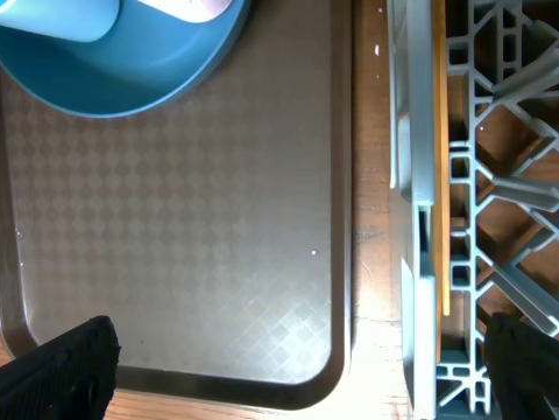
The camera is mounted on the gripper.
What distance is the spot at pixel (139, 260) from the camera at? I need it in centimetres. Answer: 30.4 cm
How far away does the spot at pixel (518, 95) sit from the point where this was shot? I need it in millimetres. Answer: 185 mm
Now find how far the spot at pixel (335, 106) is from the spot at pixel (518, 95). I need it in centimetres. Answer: 10.6 cm
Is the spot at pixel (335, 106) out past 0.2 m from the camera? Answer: yes
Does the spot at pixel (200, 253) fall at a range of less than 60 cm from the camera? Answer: yes
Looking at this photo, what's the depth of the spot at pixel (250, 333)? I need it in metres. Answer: 0.287 m
